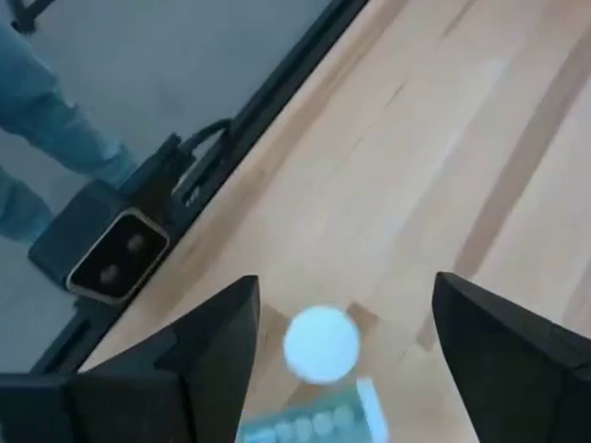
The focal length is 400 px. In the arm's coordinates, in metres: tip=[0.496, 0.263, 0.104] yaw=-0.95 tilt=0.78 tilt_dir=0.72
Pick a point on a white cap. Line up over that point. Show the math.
White cap: at (321, 345)
Where the gripper would land: (348, 315)
Error right in the image: about -0.009 m
Error up in the image: about -0.009 m
Image right, in the arm's axes = (cos(yaw), sin(yaw)) = (cos(-0.95), sin(-0.95)) = (0.582, -0.813)
Image up, in the arm's axes = (-sin(yaw), cos(yaw)) = (0.813, 0.582)
Move = error right * image right + error up * image up = -0.009 * (0.582, -0.813) + (-0.009) * (0.813, 0.582) = (-0.013, 0.002) m
Goal = tip + move = (0.496, 0.263) + (-0.013, 0.002) = (0.483, 0.265) m
Length of the move = sqrt((-0.013)^2 + 0.002^2) = 0.013 m
Lined up already (within 0.02 m)? 0.013 < 0.02, so yes
